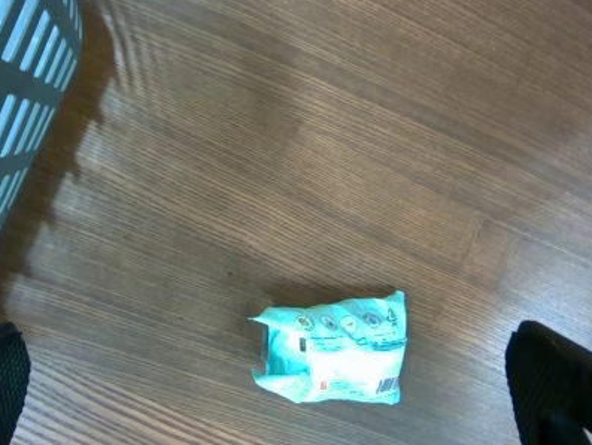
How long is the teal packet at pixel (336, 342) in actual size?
3.8 in
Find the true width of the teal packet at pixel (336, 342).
2.4 in
